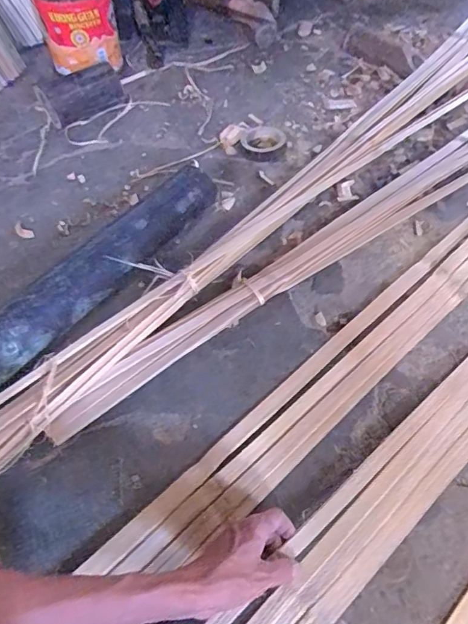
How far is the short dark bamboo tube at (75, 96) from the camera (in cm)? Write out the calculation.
Edge pixels: (42, 103), (118, 75)
Actual span ≈ 16.1 cm
Span in the image = √((118 - 42)² + (103 - 75)²) = 81 px
Focal length ≈ 480 px
Distance from the camera = focal length × actual span / span in the image = 480 × 16.1 / 81 = 95.4 cm
